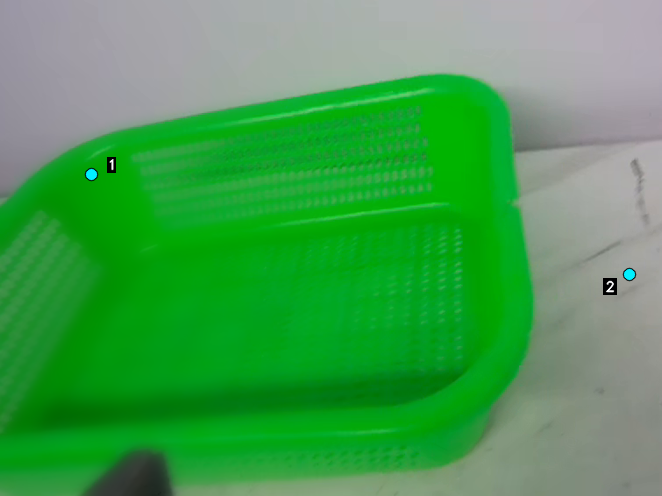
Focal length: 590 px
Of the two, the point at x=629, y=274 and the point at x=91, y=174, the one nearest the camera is the point at x=629, y=274.
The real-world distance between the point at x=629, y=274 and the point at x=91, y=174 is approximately 41.7 cm.
